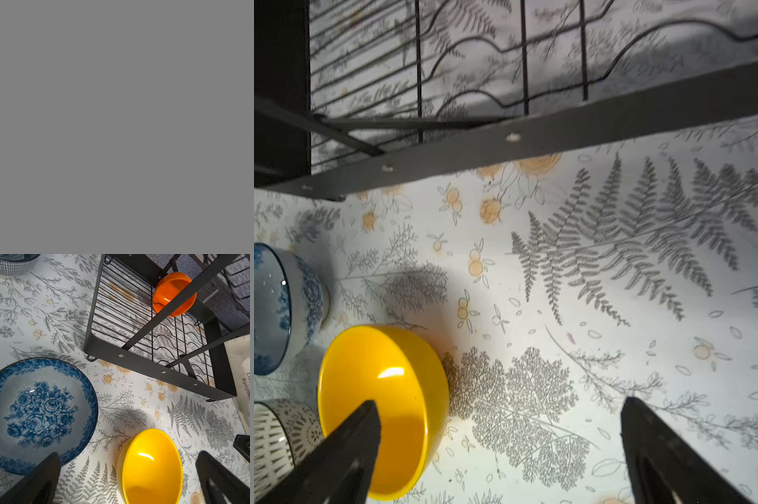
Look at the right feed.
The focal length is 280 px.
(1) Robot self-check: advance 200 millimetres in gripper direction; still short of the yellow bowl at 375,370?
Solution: nope
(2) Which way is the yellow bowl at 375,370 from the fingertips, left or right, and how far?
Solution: Estimate: 110 millimetres left.
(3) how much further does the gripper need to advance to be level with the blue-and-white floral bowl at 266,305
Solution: 191 millimetres or so.
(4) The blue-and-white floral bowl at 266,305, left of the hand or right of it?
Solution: I'd say left.
